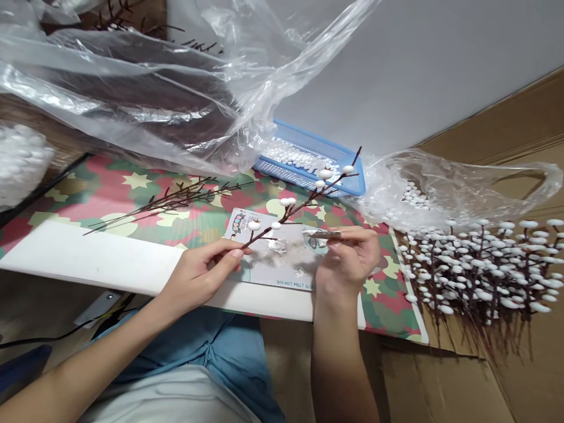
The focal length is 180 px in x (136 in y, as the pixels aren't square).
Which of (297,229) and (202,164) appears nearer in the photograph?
(202,164)

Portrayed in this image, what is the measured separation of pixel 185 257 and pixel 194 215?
4.23 inches

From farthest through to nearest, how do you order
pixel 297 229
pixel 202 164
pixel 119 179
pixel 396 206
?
pixel 396 206
pixel 297 229
pixel 119 179
pixel 202 164

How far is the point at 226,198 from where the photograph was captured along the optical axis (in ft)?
1.02

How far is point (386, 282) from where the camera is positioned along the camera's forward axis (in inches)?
15.83

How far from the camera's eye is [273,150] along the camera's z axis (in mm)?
414

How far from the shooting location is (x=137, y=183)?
0.24 m

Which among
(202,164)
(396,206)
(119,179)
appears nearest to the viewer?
(202,164)

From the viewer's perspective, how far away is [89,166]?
21.8cm

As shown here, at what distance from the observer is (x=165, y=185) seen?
0.27m

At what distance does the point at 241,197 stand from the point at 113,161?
22.1cm

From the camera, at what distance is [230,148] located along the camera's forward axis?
22.0 cm

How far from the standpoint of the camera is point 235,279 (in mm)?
248

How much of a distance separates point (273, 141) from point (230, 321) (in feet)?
1.69

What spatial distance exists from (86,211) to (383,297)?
0.51 metres

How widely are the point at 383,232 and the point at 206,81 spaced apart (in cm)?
48.9

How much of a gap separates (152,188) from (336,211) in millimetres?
379

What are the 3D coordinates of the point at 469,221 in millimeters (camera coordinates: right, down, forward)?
(340, 22, 422)

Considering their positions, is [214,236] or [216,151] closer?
[216,151]

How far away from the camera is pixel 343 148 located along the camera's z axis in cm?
49.0

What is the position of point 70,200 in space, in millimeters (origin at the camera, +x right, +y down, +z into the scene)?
(-274, -19, 189)

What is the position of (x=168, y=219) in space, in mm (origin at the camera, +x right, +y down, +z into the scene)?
(-168, 15, 244)
